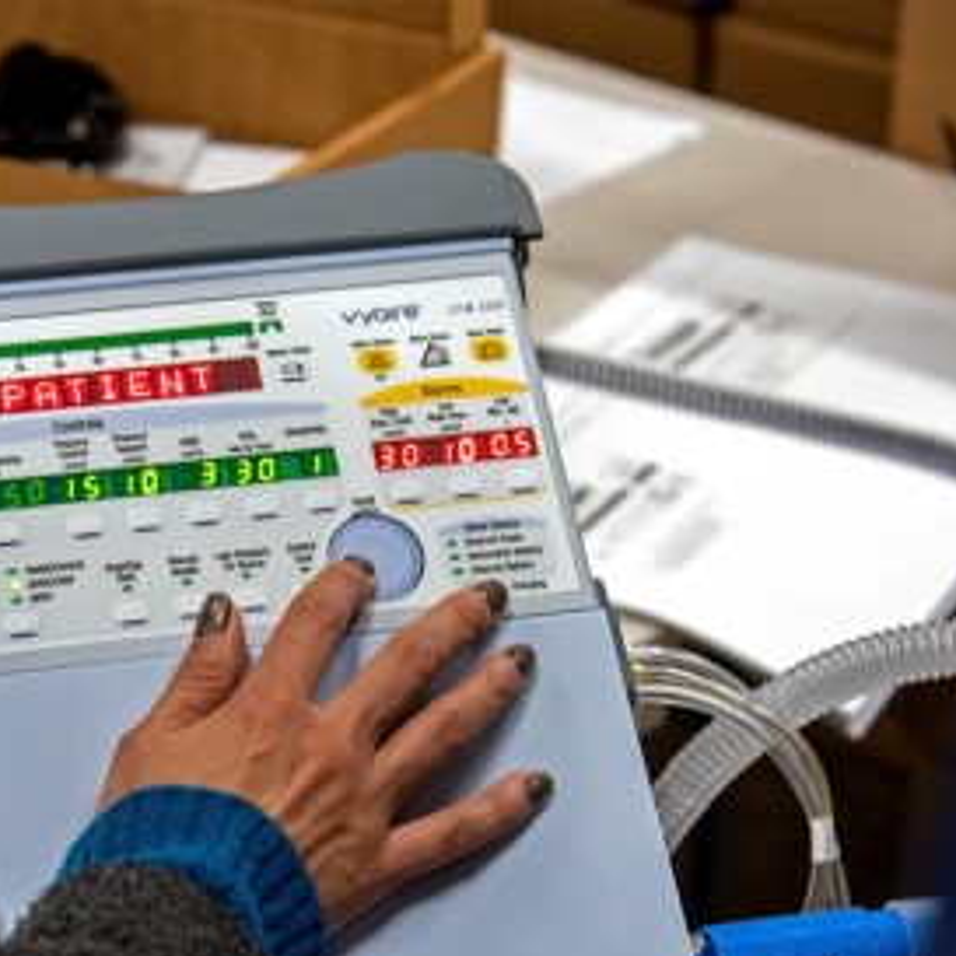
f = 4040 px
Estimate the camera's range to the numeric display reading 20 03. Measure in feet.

4.1

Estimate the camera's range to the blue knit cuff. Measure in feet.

3.7

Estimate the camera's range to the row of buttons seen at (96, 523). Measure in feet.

4.1

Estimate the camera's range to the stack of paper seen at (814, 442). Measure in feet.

5.7

